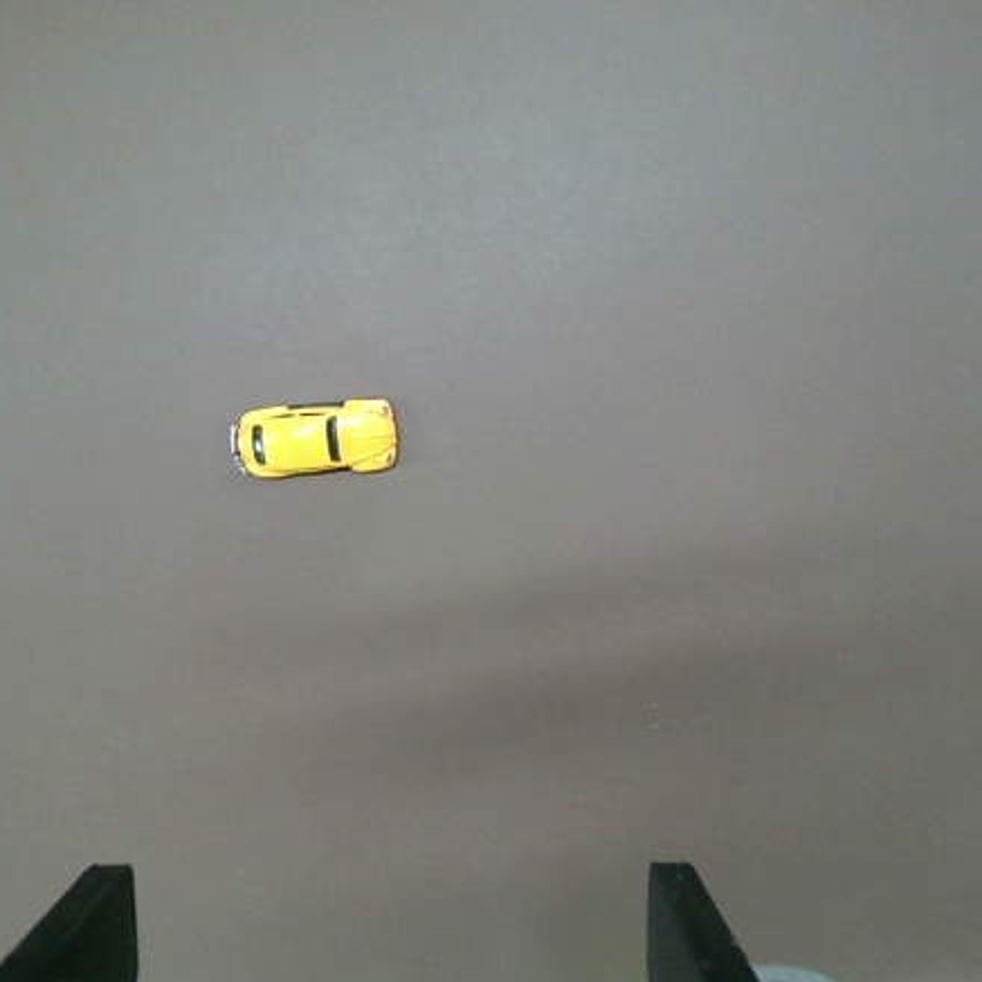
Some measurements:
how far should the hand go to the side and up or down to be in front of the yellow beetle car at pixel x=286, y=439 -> 9.5 centimeters to the left and 9.8 centimeters up
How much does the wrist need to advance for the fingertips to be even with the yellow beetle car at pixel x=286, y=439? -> around 40.5 centimeters
